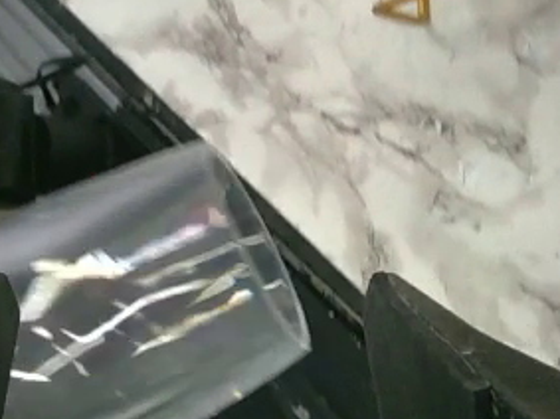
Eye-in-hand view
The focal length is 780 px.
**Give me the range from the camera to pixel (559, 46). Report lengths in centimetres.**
35.4cm

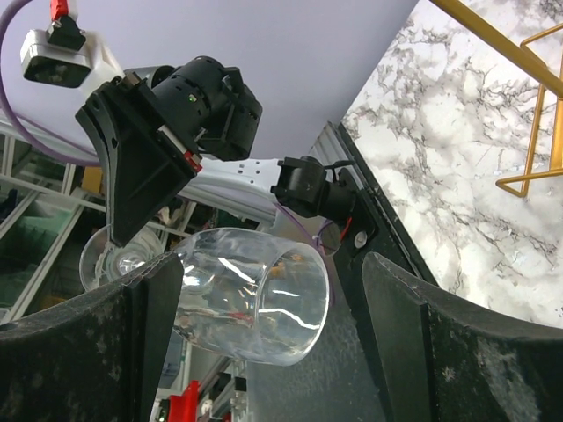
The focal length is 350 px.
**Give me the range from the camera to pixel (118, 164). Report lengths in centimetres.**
27.1cm

